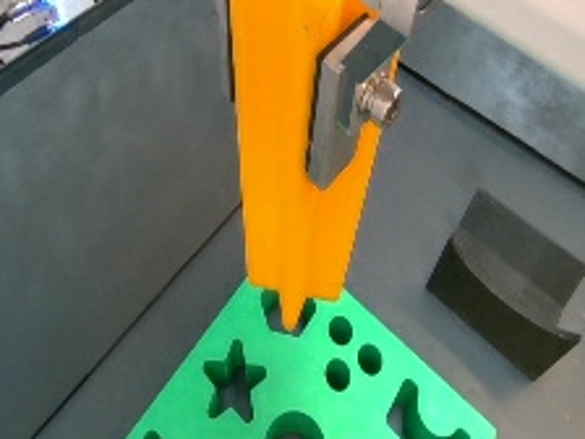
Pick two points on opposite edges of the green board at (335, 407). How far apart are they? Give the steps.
Physical size: about 27.6 cm
Edges: (147, 407), (474, 407)
Size in pixels = 474 - 147 = 327 px
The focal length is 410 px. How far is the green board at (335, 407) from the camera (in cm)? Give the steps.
Depth = focal length * physical size / size in pixels = 410 * 27.6 / 327 = 34.6 cm
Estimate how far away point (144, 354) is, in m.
0.420
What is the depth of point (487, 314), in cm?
40.2
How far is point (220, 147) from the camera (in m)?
0.483
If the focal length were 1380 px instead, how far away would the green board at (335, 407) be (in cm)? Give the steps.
Depth = focal length * physical size / size in pixels = 1380 * 27.6 / 327 = 116.5 cm
